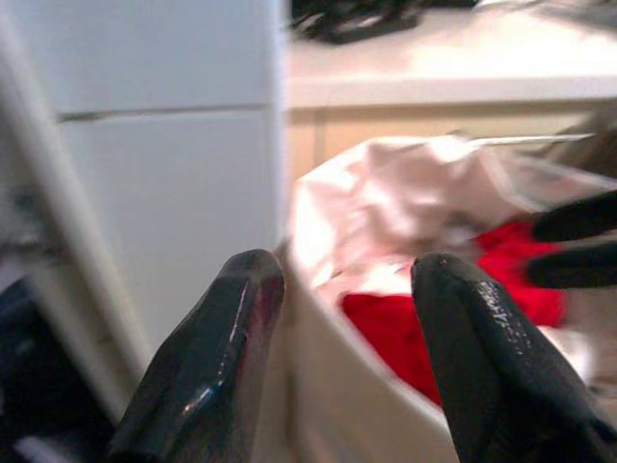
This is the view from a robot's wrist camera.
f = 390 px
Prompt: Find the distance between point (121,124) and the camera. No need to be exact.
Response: approximately 23cm

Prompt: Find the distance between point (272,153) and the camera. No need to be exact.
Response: approximately 26cm

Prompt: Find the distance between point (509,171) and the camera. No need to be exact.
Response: approximately 46cm

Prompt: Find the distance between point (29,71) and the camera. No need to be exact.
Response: approximately 20cm

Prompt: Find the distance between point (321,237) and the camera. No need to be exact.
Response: approximately 41cm

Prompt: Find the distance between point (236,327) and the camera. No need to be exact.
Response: approximately 7cm

